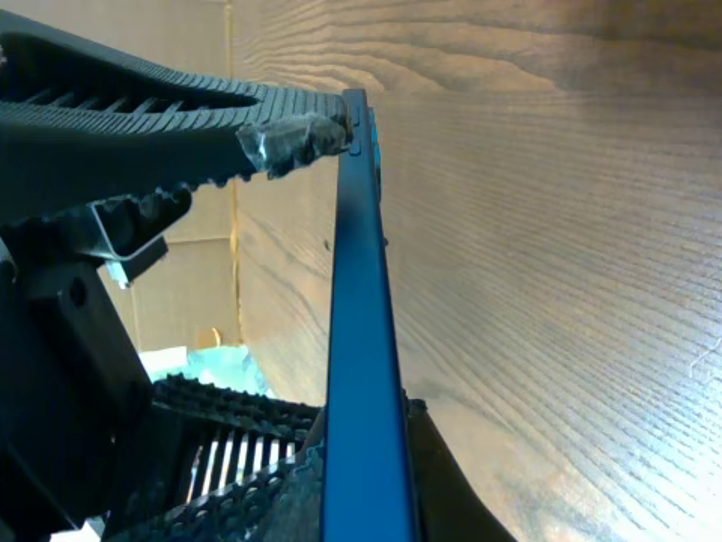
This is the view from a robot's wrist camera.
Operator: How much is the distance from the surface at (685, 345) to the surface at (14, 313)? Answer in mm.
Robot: 212
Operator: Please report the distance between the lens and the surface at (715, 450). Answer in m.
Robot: 0.173
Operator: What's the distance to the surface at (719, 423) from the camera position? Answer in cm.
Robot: 17.0
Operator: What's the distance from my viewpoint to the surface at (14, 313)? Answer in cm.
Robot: 11.7
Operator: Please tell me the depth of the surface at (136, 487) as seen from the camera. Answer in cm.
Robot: 13.5
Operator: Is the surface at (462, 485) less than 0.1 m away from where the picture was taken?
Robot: yes
